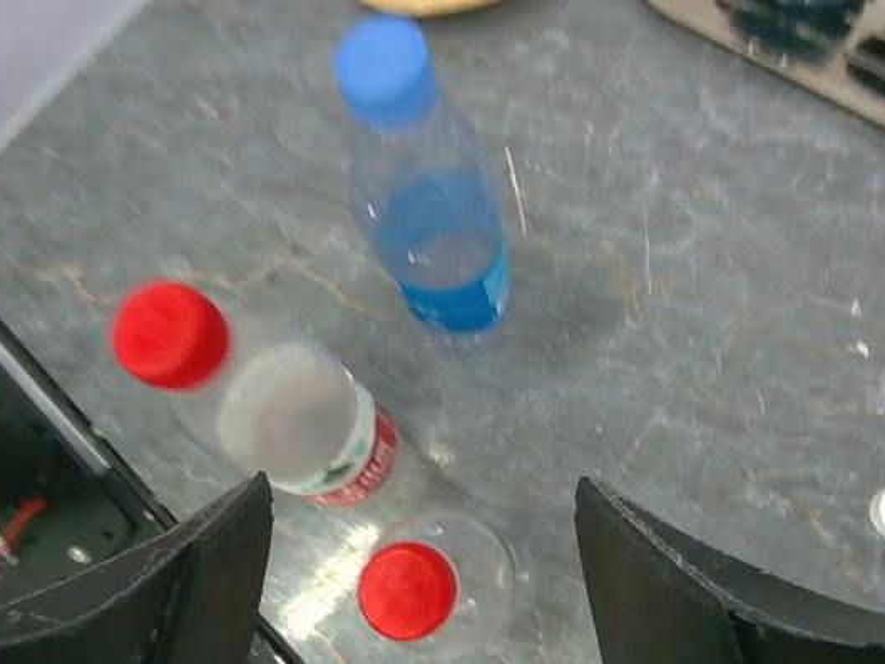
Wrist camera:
Question: Which way, left or right, would I slide the gripper in a photo edit to move it away from the red cap @ <169, 333>?
Answer: right

Question: Which is nearer to bumping into the bottom border of the picture: the blue cap @ <385, 74> or the red cap @ <169, 333>?
Answer: the red cap

Question: If the wrist turned the camera toward the red cap @ <169, 333>, would it be turning right or left?
Answer: left

